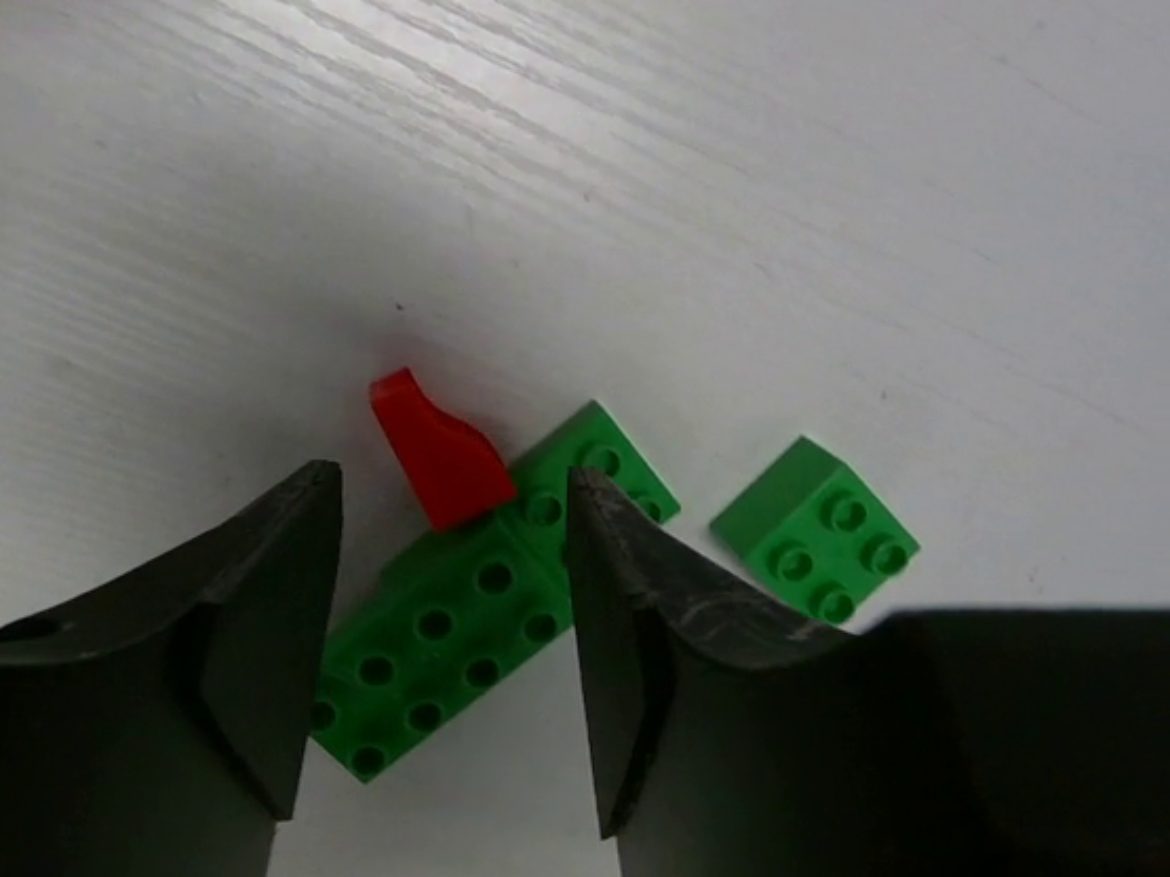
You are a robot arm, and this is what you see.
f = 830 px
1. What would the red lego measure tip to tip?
3.5 centimeters.
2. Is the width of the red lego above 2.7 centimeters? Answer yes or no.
No.
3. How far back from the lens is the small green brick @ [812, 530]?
18.4 centimeters.
